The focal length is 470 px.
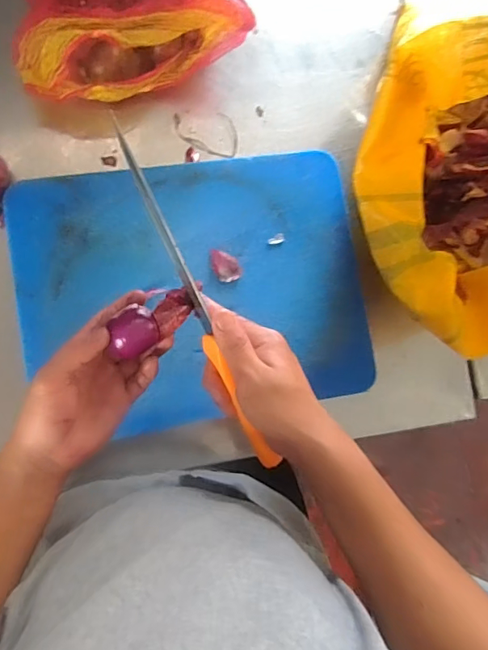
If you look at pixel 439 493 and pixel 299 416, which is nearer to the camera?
pixel 299 416

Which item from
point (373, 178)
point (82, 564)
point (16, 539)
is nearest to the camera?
point (82, 564)

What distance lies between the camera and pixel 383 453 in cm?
143.7

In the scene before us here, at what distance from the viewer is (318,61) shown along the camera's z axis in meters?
0.614

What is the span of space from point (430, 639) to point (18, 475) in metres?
0.324

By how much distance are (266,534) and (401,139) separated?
1.211 ft

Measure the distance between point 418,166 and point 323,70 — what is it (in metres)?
0.238

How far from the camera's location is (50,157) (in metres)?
0.522

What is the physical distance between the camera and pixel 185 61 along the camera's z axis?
21.30 inches

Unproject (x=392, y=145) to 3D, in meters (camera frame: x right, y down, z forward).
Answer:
(0.137, -0.171, 0.460)

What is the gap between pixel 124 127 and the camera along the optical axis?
54.8 cm

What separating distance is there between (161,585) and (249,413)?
0.472 feet

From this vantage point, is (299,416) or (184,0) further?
(184,0)

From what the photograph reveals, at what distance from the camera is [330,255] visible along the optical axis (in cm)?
57.4

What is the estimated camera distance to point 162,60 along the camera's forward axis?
1.740 feet

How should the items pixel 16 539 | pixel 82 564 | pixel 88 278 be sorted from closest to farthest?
1. pixel 82 564
2. pixel 16 539
3. pixel 88 278

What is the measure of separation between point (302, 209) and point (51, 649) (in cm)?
48.2

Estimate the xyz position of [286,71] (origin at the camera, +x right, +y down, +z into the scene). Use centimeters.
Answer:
(5.1, -32.6, 60.3)

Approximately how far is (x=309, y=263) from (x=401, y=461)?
1060mm

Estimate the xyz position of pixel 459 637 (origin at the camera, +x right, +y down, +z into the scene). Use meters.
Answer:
(0.143, 0.211, 0.353)

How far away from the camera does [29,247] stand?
0.487 meters

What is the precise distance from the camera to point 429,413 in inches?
24.96
